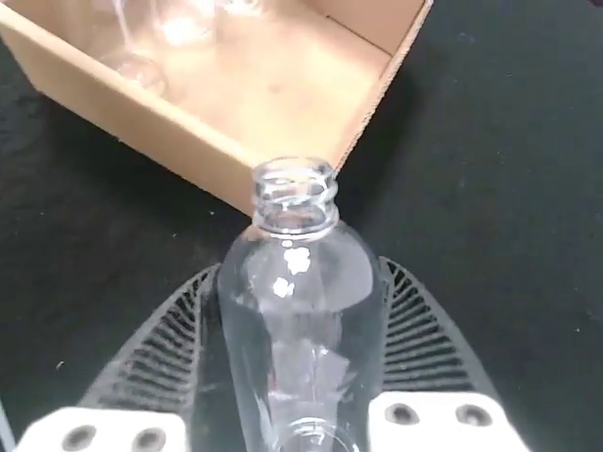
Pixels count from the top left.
what's the gap in depth from the box at (x=189, y=141) to pixel (x=70, y=134)
(Unit: cm) Number only.
=> 4.1
I'd like the distance from the camera to pixel (x=58, y=232). (Unit: cm) Number only.
=> 20.2
When you look at this photo, can you tell me which of the two, pixel (x=438, y=248) or pixel (x=265, y=234), is positioned farther away from the camera that took it?
=> pixel (x=438, y=248)
distance camera pixel (x=90, y=247)
(Unit: cm) Number only.
=> 20.1
Say how far pixel (x=554, y=209) is from the box at (x=189, y=141). (Unit: cm) Number only.
=> 21.1
Give me the range from the camera to pixel (x=554, y=209). (Unit: cm) Number only.
=> 25.2
How far is pixel (x=124, y=149) from where the picture was taken (cm)? Number only.
=> 22.2
